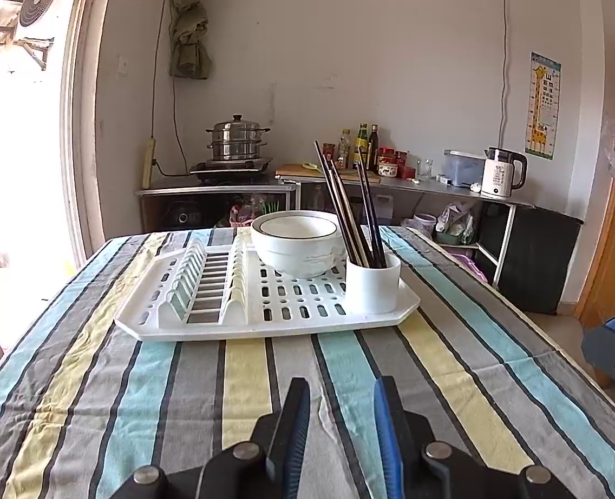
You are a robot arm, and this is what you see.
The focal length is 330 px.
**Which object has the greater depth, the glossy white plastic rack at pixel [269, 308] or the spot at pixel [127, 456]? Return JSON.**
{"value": "glossy white plastic rack at pixel [269, 308]"}

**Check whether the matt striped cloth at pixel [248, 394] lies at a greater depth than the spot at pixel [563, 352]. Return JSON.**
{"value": false}

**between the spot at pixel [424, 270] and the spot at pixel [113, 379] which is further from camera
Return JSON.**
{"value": "spot at pixel [424, 270]"}

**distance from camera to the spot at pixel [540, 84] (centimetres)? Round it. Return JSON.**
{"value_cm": 150}

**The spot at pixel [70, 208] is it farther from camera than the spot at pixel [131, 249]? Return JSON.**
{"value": true}

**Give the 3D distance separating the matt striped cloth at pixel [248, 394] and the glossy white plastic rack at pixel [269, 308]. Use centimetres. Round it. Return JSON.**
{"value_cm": 15}

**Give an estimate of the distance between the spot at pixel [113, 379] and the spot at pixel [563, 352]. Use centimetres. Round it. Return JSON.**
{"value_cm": 54}

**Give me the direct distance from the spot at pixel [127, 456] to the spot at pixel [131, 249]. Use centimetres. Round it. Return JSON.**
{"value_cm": 51}

